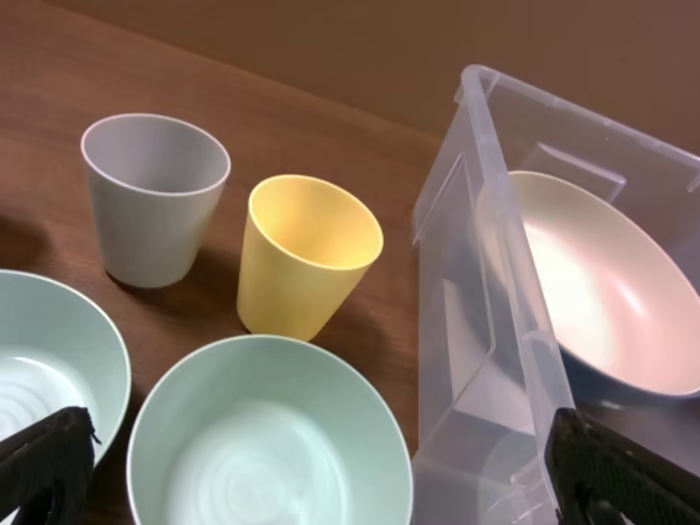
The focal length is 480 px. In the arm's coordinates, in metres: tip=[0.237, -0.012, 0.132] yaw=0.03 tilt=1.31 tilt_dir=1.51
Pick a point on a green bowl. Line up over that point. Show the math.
Green bowl: pixel (266, 446)
Going straight down, the gripper lands: below the image
Error right in the image ≈ 0.019 m
Error up in the image ≈ 0.068 m
Image right, in the arm's axes = (cos(yaw), sin(yaw)) = (cos(0.03), sin(0.03)) = (1.000, 0.030)
Image up, in the arm's axes = (-sin(yaw), cos(yaw)) = (-0.030, 1.000)
Move = error right × image right + error up × image up = 0.019 × (1.000, 0.030) + 0.068 × (-0.030, 1.000) = (0.017, 0.069) m
Goal = tip + move = (0.237, -0.012) + (0.017, 0.069) = (0.254, 0.057) m
Distance to move = √(0.017² + 0.069²) = 0.071 m
Lined up already (within 0.02 m)? 0.071 ≥ 0.02, so no
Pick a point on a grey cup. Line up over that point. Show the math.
Grey cup: pixel (158, 165)
Going straight down, the gripper lands: below the image
Error right in the image ≈ -0.078 m
Error up in the image ≈ 0.210 m
Image right, in the arm's axes = (cos(yaw), sin(yaw)) = (cos(0.03), sin(0.03)) = (1.000, 0.030)
Image up, in the arm's axes = (-sin(yaw), cos(yaw)) = (-0.030, 1.000)
Move = error right × image right + error up × image up = -0.078 × (1.000, 0.030) + 0.210 × (-0.030, 1.000) = (-0.084, 0.208) m
Goal = tip + move = (0.237, -0.012) + (-0.084, 0.208) = (0.153, 0.196) m
Distance to move = √((-0.084)² + 0.208²) = 0.224 m
Lined up already (within 0.02 m)? 0.224 ≥ 0.02, so no
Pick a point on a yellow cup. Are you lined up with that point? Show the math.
Yellow cup: pixel (314, 238)
Going straight down, the gripper lands: below the image
Error right in the image ≈ 0.027 m
Error up in the image ≈ 0.186 m
Image right, in the arm's axes = (cos(yaw), sin(yaw)) = (cos(0.03), sin(0.03)) = (1.000, 0.030)
Image up, in the arm's axes = (-sin(yaw), cos(yaw)) = (-0.030, 1.000)
Move = error right × image right + error up × image up = 0.027 × (1.000, 0.030) + 0.186 × (-0.030, 1.000) = (0.021, 0.187) m
Goal = tip + move = (0.237, -0.012) + (0.021, 0.187) = (0.258, 0.175) m
Distance to move = √(0.021² + 0.187²) = 0.188 m
Lined up (within 0.02 m)? 0.188 ≥ 0.02, so no
